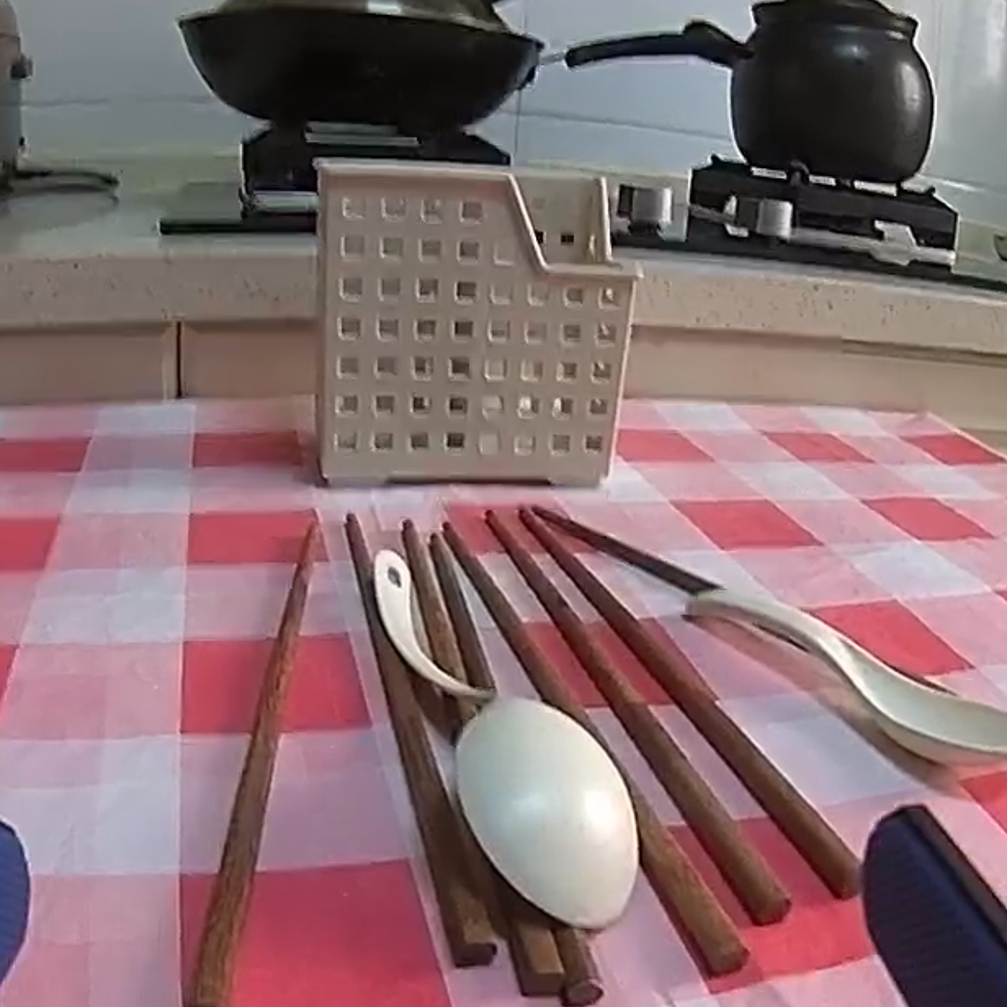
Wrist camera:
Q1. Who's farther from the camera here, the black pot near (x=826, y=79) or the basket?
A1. The black pot

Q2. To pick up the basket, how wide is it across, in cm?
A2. 14.3 cm

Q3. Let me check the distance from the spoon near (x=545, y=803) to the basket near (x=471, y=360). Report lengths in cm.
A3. 27.6 cm

